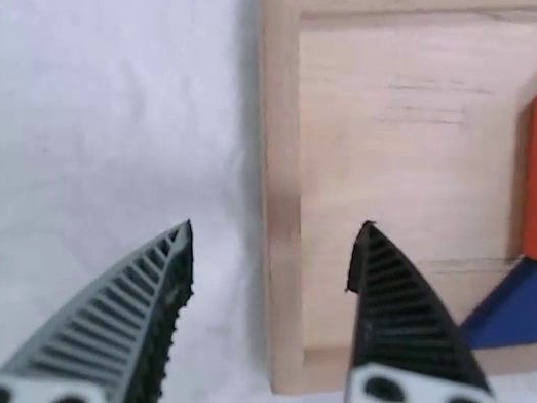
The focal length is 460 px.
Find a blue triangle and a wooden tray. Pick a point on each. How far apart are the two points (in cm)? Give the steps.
Blue triangle: pixel (510, 318), depth ≈ 14.6 cm
Wooden tray: pixel (400, 81), depth ≈ 14.1 cm
Difference in the image plane ≈ 8.2 cm
Depth difference = 14.6 − 14.1 = 0.5 cm
Total distance = √(difference in the image plane² + depth difference²) = √(8.2² + 0.5²) = 8.2 cm
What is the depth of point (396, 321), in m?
0.09
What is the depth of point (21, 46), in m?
0.13
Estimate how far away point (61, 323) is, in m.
0.09
